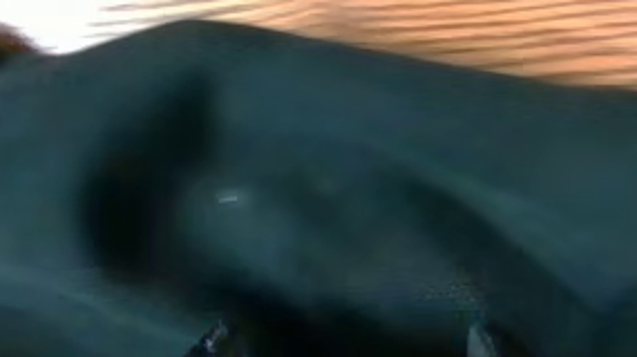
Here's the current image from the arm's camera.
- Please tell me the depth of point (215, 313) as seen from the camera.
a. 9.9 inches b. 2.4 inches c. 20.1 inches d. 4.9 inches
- d. 4.9 inches
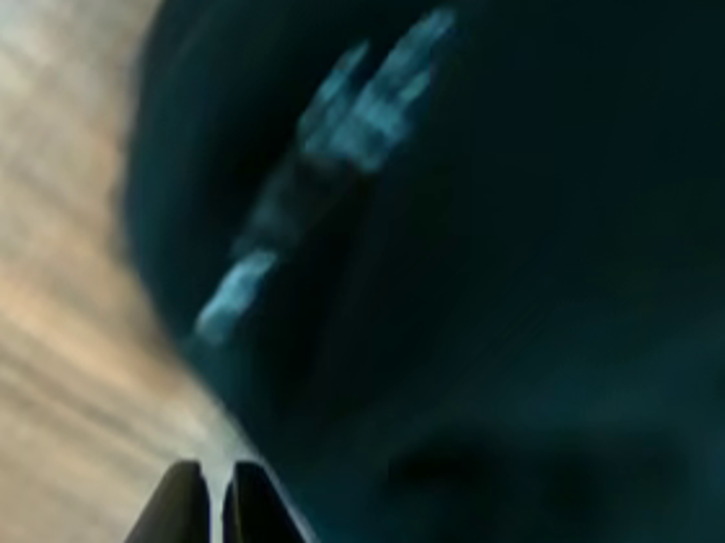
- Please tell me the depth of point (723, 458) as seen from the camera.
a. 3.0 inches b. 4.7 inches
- b. 4.7 inches
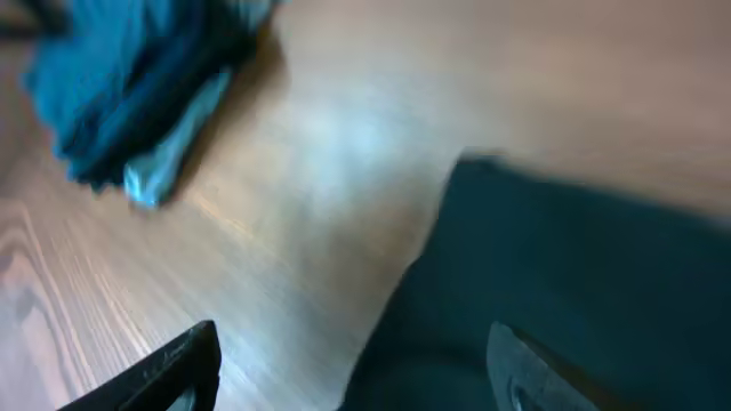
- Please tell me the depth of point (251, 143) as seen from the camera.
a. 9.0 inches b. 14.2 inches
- b. 14.2 inches
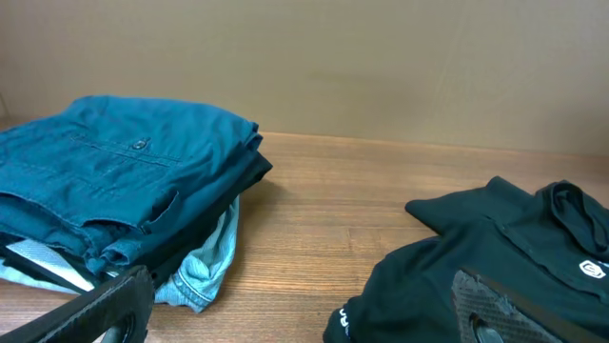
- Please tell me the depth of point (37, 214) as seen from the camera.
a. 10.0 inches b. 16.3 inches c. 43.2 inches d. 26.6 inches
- a. 10.0 inches
